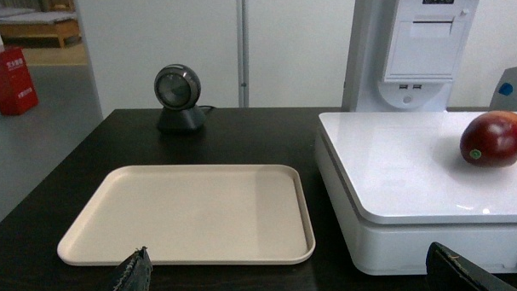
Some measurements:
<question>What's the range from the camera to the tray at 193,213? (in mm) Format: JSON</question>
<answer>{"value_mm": 474}</answer>
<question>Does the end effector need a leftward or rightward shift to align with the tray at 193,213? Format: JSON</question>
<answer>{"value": "left"}</answer>
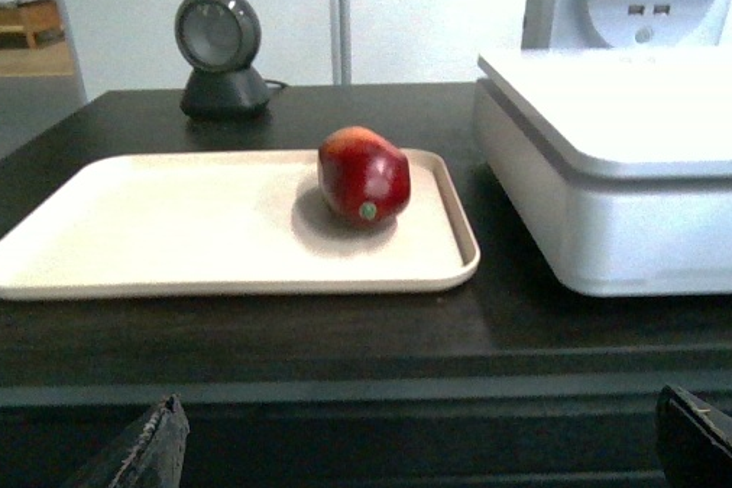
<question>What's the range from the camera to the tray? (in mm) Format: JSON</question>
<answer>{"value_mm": 404}</answer>
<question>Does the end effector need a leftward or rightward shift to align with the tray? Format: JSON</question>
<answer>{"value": "left"}</answer>
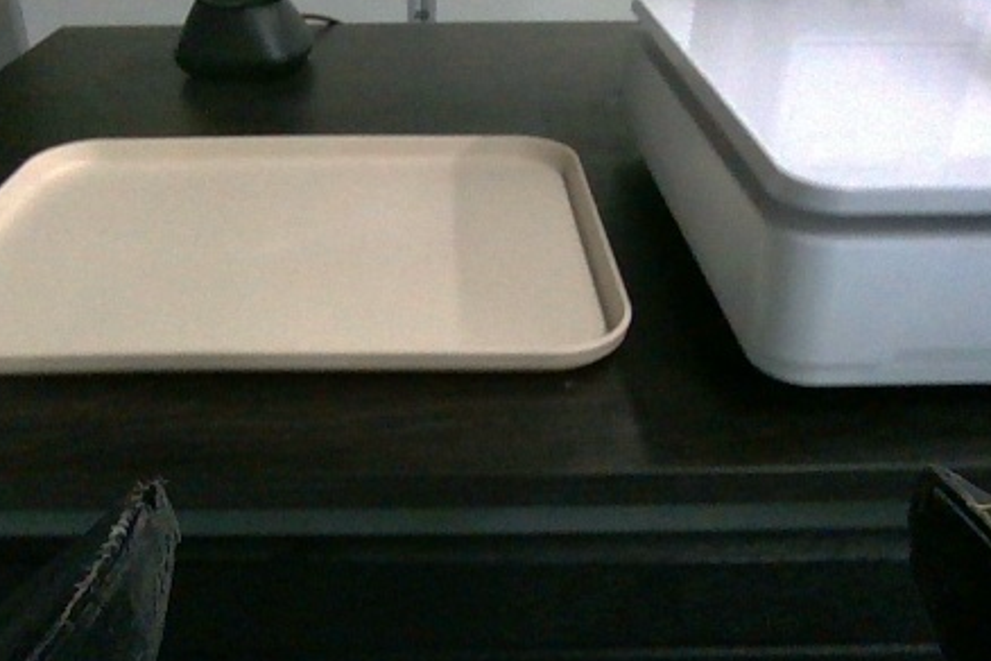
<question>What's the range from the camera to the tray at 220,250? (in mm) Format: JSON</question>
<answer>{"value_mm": 438}</answer>
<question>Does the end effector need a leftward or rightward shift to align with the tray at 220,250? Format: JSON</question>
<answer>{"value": "left"}</answer>
